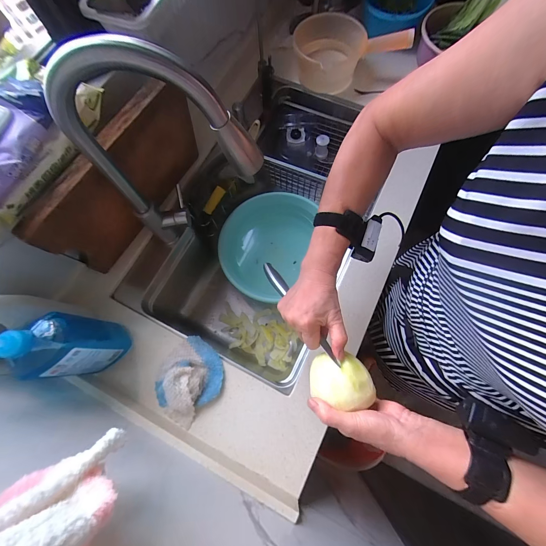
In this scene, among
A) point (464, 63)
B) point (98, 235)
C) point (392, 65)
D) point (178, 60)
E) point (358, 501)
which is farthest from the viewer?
point (392, 65)

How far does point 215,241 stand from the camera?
2.612ft

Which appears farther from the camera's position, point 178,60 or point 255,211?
point 255,211

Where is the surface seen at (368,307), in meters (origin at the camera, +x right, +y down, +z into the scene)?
(0.205, 0.075, 0.566)

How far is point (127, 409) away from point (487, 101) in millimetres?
668

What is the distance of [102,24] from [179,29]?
0.601ft

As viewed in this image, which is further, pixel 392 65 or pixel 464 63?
pixel 392 65

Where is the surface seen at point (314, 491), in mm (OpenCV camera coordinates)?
(95, 493, 597)

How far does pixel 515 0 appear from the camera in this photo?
0.21 m

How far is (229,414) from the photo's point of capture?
515 mm

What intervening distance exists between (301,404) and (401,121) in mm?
486

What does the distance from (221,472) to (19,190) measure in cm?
53.2

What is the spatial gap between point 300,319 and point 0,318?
18.04 inches

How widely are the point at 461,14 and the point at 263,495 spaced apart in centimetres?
121.2

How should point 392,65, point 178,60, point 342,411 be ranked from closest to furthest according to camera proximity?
point 178,60
point 342,411
point 392,65

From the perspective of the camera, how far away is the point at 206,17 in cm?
73.9

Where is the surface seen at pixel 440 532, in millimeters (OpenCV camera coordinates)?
(836, 1297, 1321)

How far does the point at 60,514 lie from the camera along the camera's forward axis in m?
0.20

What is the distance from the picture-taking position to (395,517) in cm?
138.4

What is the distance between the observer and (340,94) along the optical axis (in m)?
0.76

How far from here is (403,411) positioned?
0.34 metres

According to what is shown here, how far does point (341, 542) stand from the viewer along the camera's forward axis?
1.471 feet

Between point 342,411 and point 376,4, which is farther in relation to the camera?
point 376,4
